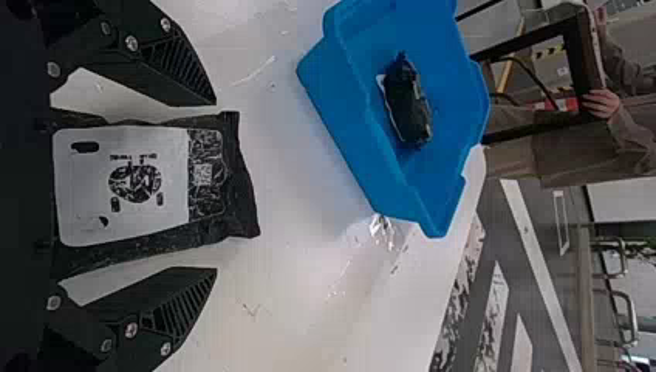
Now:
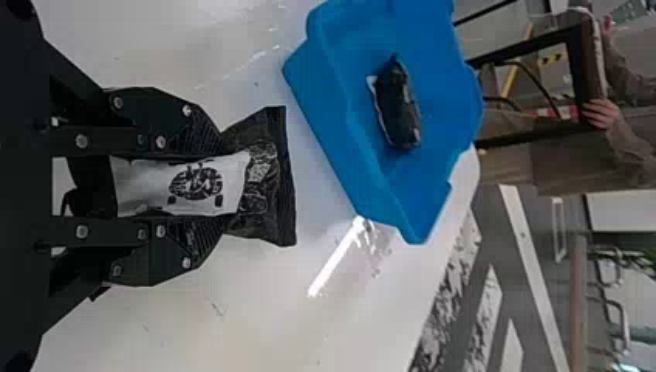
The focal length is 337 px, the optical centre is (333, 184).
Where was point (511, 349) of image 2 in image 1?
[520, 344]
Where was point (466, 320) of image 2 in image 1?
[475, 317]
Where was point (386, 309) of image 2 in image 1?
[406, 305]
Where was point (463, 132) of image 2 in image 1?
[472, 126]
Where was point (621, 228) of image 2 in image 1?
[623, 218]
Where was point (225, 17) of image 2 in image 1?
[240, 21]
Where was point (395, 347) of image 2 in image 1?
[417, 344]
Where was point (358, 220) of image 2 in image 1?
[375, 218]
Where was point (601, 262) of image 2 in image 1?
[605, 253]
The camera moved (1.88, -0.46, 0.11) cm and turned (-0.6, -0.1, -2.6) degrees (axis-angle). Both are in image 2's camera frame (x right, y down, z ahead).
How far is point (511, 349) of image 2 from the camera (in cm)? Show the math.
In image 1: (520, 344)
Lens distortion: small
Without the rotation = (520, 344) rotated by (0.6, 0.1, 2.6) degrees = (512, 348)
Disparity in x = 512 - 511 = 1 px, too small to triangulate
Depth ≈ 314.5 cm
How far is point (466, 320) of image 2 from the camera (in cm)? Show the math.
In image 1: (475, 317)
Lens distortion: small
Without the rotation = (475, 317) rotated by (0.6, 0.1, 2.6) degrees = (469, 319)
Disparity in x = 469 - 466 = 3 px, too small to triangulate
Depth ≈ 244.7 cm
